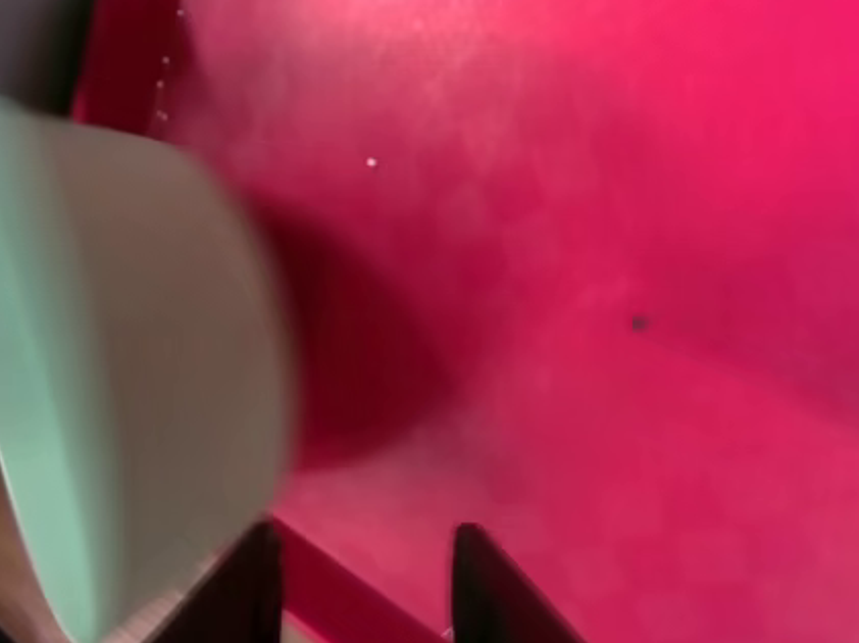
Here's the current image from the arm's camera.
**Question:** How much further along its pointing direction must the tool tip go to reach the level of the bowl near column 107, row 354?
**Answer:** About 2.4 centimetres

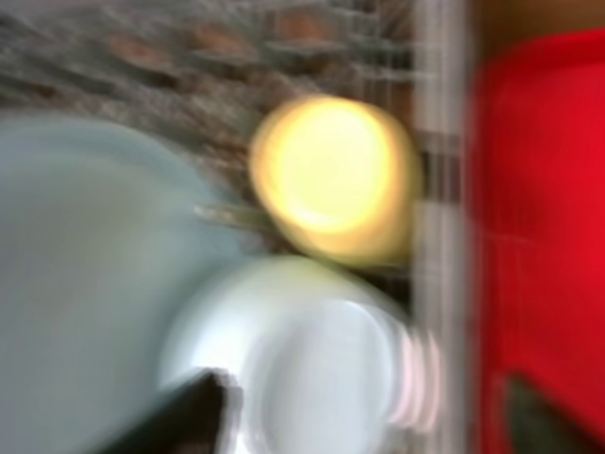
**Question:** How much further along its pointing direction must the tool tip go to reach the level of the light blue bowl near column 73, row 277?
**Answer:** About 14.5 centimetres

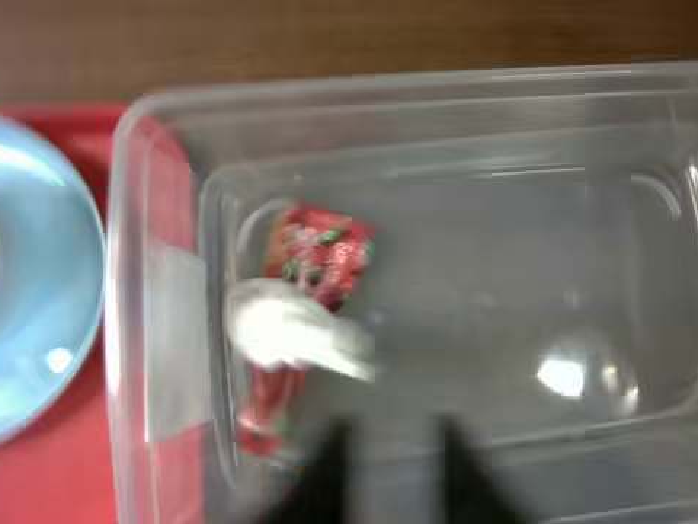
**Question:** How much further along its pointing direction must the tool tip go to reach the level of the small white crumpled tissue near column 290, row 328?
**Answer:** About 12.9 centimetres

